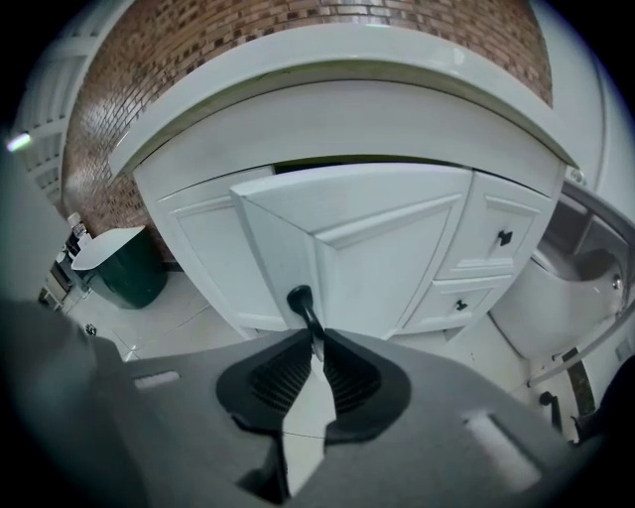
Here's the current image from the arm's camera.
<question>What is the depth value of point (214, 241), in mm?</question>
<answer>273 millimeters</answer>
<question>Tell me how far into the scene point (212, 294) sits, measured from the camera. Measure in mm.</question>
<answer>399 millimeters</answer>
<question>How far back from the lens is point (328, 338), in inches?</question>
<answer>3.7 inches</answer>
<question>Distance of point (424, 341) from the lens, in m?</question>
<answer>0.525 meters</answer>
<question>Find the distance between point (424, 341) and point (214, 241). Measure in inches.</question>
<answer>32.7 inches</answer>
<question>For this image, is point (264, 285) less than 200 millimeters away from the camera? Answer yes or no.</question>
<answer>No</answer>
